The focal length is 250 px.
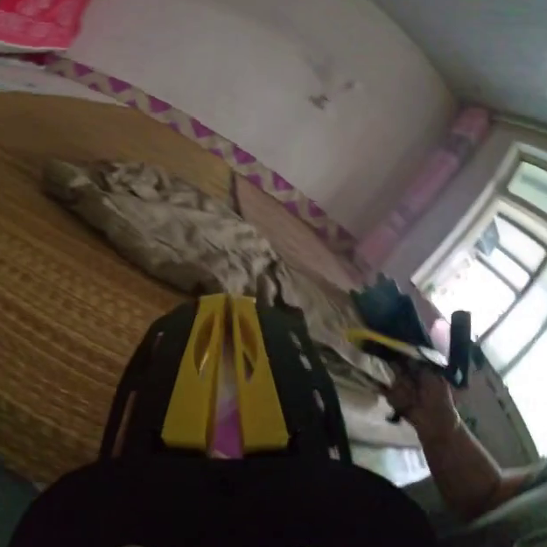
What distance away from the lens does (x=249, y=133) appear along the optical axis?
1.879 meters

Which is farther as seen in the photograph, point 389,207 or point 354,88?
point 389,207

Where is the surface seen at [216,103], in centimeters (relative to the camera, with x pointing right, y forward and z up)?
(-40.0, 168.7, 136.4)

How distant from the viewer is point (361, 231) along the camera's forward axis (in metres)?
2.573

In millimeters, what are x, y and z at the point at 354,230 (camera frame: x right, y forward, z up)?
(863, 2552, 454)

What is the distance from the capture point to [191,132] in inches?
68.38

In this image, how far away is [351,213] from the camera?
2447 mm

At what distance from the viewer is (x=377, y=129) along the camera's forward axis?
200.6cm

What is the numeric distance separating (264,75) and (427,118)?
162.5 centimetres

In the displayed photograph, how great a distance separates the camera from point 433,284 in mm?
1972

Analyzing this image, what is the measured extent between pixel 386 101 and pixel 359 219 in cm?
119.4

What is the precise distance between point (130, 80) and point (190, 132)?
0.675 metres

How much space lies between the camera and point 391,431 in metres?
0.484

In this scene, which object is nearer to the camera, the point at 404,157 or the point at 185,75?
the point at 185,75

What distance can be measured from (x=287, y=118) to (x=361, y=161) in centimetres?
79.0

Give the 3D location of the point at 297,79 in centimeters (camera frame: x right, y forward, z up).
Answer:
(25.1, 168.7, 157.9)

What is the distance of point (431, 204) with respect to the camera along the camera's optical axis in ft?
6.961

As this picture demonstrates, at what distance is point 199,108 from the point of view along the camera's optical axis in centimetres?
167.7

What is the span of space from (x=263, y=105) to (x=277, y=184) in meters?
0.689

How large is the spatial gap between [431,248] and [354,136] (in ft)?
3.867
